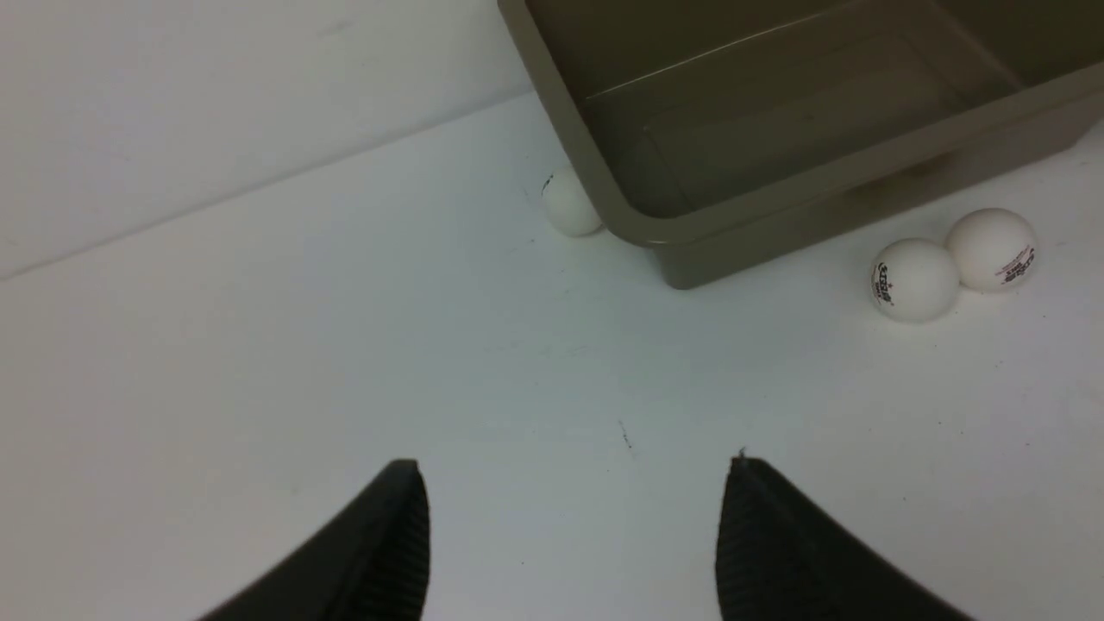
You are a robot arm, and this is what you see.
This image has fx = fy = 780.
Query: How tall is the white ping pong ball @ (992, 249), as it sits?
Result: about 3.9 centimetres
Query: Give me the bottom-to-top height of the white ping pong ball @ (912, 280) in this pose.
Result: about 3.9 centimetres
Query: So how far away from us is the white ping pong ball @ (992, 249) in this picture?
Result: about 37.0 centimetres
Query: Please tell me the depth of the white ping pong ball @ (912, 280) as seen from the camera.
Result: about 36.7 centimetres
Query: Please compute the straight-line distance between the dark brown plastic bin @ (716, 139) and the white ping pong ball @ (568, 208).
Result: about 11.2 centimetres
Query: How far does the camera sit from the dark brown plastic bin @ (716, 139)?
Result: about 47.8 centimetres
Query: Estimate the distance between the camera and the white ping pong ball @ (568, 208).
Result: about 43.5 centimetres
